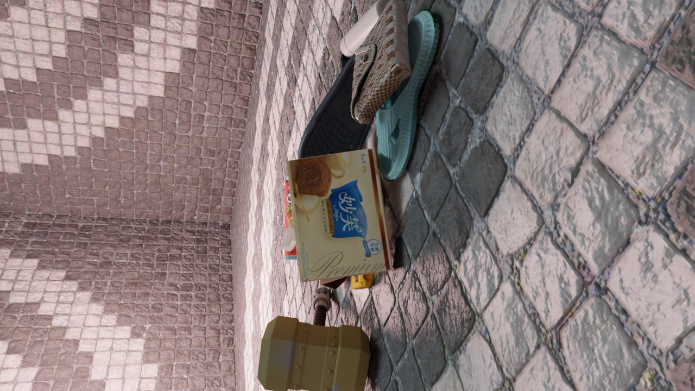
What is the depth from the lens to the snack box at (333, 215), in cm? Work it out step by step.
Edges: (329, 154), (347, 276)
Actual size parallel to the image plane: about 20.8 cm
Size in the image = sqrt((347 - 329)^2 + (276 - 154)^2) = 123 px
Focal length: about 500 px
Distance = focal length * actual size / size in the image = 500 * 20.8 / 123 = 84.6 cm
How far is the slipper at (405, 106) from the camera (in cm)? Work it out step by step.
Edges: (424, 9), (383, 178)
Actual size parallel to the image plane: about 27.8 cm
Size in the image = sqrt((424 - 383)^2 + (178 - 9)^2) = 174 px
Distance = focal length * actual size / size in the image = 500 * 27.8 / 174 = 79.9 cm
